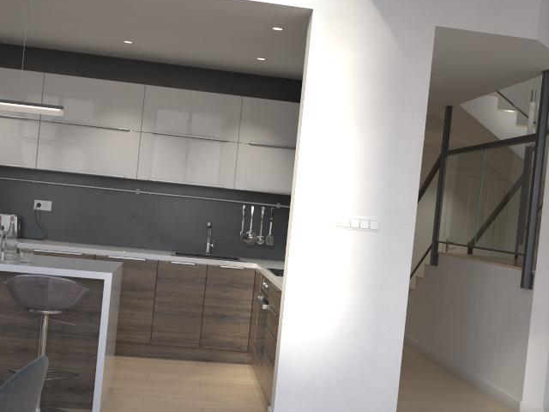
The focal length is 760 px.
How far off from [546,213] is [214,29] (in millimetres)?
2681

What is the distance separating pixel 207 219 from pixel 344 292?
254 centimetres

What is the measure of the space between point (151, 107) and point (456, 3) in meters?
2.85

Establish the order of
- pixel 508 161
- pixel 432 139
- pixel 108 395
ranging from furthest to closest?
pixel 432 139 → pixel 508 161 → pixel 108 395

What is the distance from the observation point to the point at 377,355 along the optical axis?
15.0 feet

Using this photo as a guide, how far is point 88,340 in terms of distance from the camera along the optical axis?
4.56 meters

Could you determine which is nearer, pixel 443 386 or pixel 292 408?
pixel 292 408

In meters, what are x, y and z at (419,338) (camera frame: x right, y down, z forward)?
(1.50, 1.37, 7.80)

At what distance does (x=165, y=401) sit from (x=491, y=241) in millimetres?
2956

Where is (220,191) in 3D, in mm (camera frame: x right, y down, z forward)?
(-481, -126, 6845)

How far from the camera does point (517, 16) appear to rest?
184 inches

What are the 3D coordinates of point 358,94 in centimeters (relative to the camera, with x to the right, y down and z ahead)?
(50, -66, 454)

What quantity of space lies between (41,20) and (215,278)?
2.37 metres

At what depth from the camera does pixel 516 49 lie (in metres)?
4.97

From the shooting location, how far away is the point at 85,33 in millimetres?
5845

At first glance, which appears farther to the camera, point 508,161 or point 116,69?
point 116,69

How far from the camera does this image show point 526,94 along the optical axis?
8807mm

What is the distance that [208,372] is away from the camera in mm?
5889

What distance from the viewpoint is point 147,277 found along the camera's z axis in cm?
618

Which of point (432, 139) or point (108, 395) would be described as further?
point (432, 139)

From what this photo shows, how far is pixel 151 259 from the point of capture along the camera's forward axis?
618cm

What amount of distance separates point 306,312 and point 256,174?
2270mm

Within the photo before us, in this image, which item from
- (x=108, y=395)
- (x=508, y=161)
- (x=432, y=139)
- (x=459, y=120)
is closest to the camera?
(x=108, y=395)
